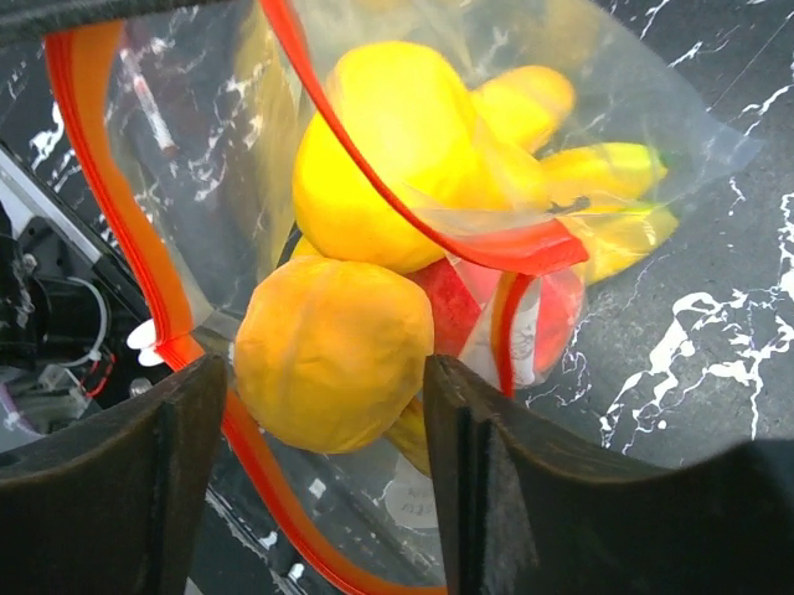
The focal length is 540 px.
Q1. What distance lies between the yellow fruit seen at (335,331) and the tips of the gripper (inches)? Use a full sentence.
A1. The yellow fruit seen at (335,331) lies roughly 0.6 inches from the fingertips.

